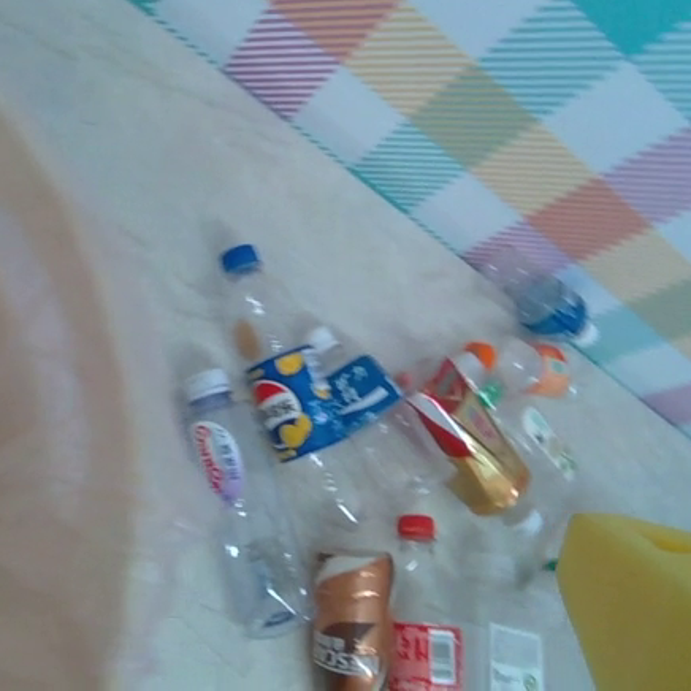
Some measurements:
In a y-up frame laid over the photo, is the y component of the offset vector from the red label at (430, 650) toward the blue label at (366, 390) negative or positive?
positive
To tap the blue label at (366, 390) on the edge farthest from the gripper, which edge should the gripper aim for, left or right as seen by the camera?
right
